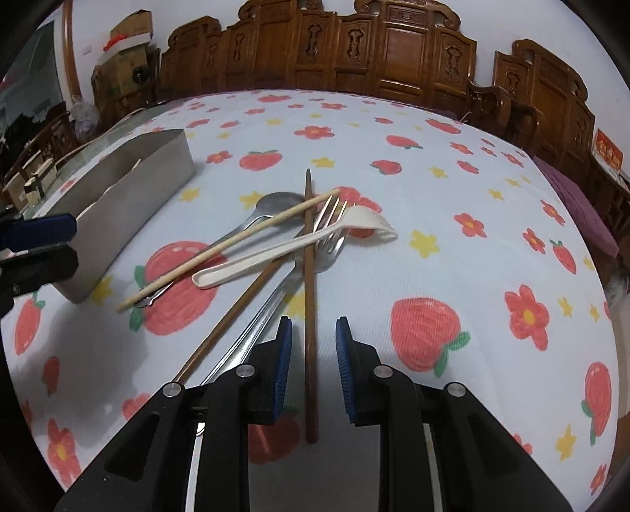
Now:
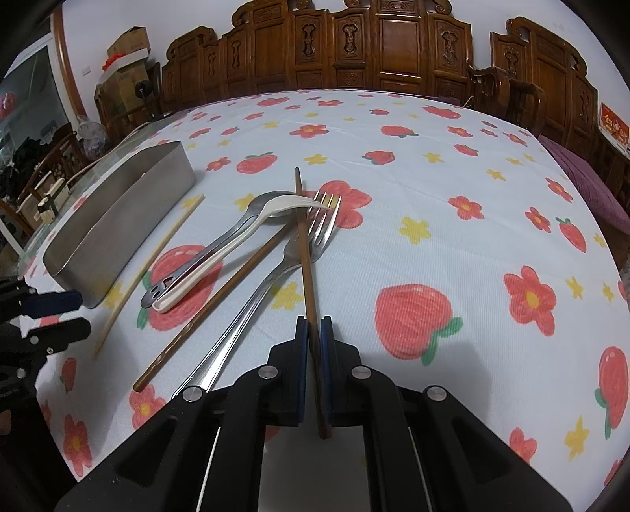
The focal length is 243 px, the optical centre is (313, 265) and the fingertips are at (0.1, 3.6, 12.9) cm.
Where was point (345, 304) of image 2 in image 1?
[361, 315]
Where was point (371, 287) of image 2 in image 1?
[386, 299]
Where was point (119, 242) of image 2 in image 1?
[110, 232]
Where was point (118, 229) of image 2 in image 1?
[111, 216]
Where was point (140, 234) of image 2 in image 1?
[133, 225]
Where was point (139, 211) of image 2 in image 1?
[135, 199]
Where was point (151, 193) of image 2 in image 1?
[149, 180]
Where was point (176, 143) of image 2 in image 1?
[178, 130]
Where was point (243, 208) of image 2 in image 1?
[250, 207]
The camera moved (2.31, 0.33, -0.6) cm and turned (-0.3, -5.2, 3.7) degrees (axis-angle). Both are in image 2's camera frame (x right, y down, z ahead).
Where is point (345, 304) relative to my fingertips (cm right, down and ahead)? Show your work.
In image 1: (361, 315)
Lens distortion: small
Corrected for the turn = (361, 315) rotated by (0.3, 5.2, -3.7) degrees = (388, 311)
Parallax in x = 388 - 345 = 43 px
Pixels from centre = 388 - 313 = 75 px
Depth = (focal length × move right - pixels from centre × move ahead) / parallax = (243 × 2.31 - 75 × (-0.6)) / 43 = (561.33 - (-45)) / 43 = 606.33 / 43 = 14.1 cm
Right of the camera = (x - centre x) × depth / focal length = (345 - 313) × 14.1 / 243 = 1.9 cm
Down from the camera = (y - centre y) × depth / focal length = (304 - 265) × 14.1 / 243 = 2.3 cm
Offset = (right, down, depth) - fingertips = (1.9, 2.3, 14.1) - (0.1, 3.6, 12.9) = (1.8, -1.3, 1.2) cm
Between the fingers? maybe
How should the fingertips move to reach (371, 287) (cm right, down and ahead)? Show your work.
In image 1: (386, 299)
Lens distortion: small
Corrected for the turn = (386, 299) rotated by (0.3, 5.2, -3.7) degrees = (413, 293)
Parallax in x = 413 - 371 = 42 px
Pixels from centre = 413 - 313 = 100 px
Depth = (focal length × move right - pixels from centre × move ahead) / parallax = (243 × 2.31 - 100 × (-0.6)) / 42 = (561.33 - (-60)) / 42 = 621.33 / 42 = 14.8 cm
Right of the camera = (x - centre x) × depth / focal length = (371 - 313) × 14.8 / 243 = 3.5 cm
Down from the camera = (y - centre y) × depth / focal length = (287 - 265) × 14.8 / 243 = 1.3 cm
Offset = (right, down, depth) - fingertips = (3.5, 1.3, 14.8) - (0.1, 3.6, 12.9) = (3.4, -2.3, 1.9) cm
Between the fingers? no
